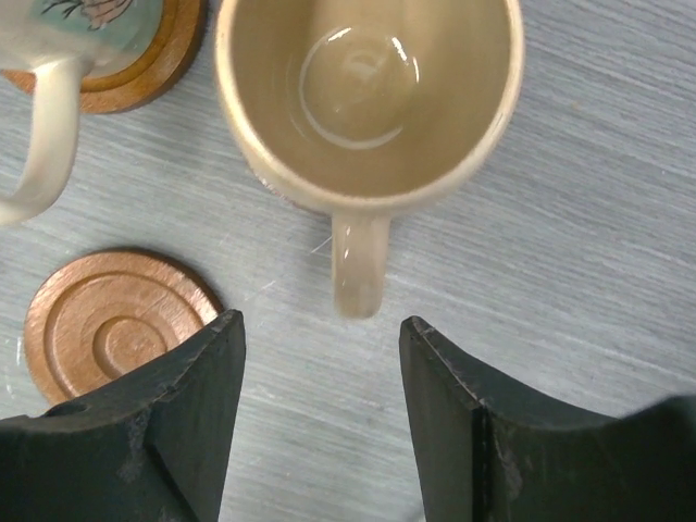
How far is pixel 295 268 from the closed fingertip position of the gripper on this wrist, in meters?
0.098

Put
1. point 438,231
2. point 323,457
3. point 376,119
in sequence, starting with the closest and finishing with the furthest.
1. point 376,119
2. point 438,231
3. point 323,457

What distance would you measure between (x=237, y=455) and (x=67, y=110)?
20.1 centimetres

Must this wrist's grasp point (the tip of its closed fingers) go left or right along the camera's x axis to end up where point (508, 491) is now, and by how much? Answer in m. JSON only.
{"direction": "right", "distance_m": 0.029}

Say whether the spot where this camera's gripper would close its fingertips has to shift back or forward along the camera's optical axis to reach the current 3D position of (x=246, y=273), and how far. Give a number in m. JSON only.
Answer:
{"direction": "forward", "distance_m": 0.095}

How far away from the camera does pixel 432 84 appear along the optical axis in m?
0.206

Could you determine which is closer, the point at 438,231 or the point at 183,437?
the point at 183,437

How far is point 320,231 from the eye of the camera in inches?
9.44

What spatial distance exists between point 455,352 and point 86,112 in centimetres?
20.4

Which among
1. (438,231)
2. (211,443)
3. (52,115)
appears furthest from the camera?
(438,231)

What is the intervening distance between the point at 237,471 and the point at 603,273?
230 millimetres

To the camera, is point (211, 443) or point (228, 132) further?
point (228, 132)

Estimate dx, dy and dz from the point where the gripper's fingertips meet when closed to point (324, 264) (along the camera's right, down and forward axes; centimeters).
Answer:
(-0.4, -1.8, 9.5)

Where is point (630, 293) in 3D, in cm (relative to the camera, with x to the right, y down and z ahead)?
(14.7, 1.7, 25.0)

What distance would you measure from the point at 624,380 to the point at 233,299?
8.57 inches

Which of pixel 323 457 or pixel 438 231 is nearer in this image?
pixel 438 231

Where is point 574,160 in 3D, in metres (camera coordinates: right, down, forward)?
(0.111, -0.049, 0.234)

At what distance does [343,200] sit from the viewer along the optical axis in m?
0.141

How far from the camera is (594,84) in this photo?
0.226 metres

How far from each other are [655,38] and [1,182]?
0.324 m

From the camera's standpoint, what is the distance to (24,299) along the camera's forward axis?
0.245m

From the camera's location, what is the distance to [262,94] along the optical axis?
0.529 ft

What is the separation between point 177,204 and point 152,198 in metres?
0.013

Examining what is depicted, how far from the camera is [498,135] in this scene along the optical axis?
5.44 inches

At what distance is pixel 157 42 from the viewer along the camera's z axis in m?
0.210

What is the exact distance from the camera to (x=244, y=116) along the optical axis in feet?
0.436

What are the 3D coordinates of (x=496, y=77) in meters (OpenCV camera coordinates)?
(0.044, -0.055, 0.143)
